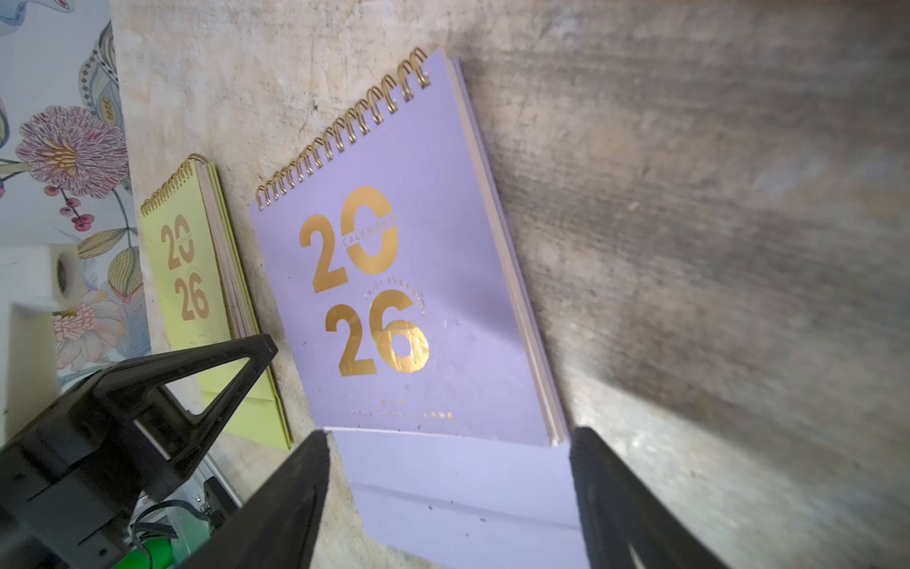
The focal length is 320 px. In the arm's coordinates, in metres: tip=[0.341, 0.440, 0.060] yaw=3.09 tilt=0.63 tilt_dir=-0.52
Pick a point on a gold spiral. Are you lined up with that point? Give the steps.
Gold spiral: at (380, 91)
Spot straight below the gripper: (493, 400)
Error right in the image ≈ -0.055 m
Error up in the image ≈ 0.110 m
Image right, in the arm's axes = (cos(yaw), sin(yaw)) = (cos(3.09), sin(3.09)) = (-0.999, 0.052)
Image up, in the arm's axes = (-sin(yaw), cos(yaw)) = (-0.052, -0.999)
Move = error right × image right + error up × image up = -0.055 × (-0.999, 0.052) + 0.110 × (-0.052, -0.999) = (0.049, -0.113) m
New position = tip + move = (0.341, 0.440) + (0.049, -0.113) = (0.390, 0.327) m
Distance to move = √(0.049² + (-0.113)²) = 0.123 m
Lined up (within 0.02 m)? 0.123 ≥ 0.02, so no
